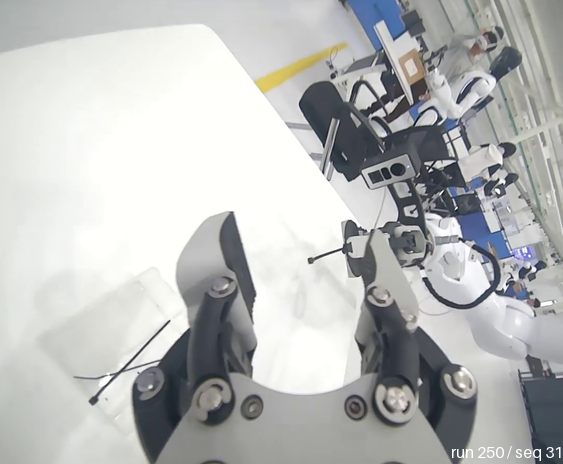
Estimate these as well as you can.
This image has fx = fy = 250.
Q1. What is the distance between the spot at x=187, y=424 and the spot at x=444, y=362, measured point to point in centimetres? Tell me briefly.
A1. Looks like 7.1 cm.

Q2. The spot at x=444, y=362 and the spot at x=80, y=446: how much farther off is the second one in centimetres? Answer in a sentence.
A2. It's 11.5 cm deeper.

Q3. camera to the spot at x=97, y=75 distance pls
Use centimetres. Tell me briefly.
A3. Roughly 28.7 cm from the viewpoint.

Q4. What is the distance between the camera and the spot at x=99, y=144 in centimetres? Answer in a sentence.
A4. That's 26.8 cm.

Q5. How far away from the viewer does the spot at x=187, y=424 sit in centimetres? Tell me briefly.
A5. Around 5.4 cm.

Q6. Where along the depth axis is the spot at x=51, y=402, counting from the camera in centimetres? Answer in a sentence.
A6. It's roughly 18.2 cm from the lens.

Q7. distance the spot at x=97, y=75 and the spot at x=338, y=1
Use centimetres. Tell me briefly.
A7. Roughly 581.2 cm in a straight line.

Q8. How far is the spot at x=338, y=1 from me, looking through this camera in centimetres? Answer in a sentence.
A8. It's roughly 426.8 cm from the lens.

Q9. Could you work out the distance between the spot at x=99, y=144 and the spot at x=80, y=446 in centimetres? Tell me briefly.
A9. Looks like 27.1 cm.

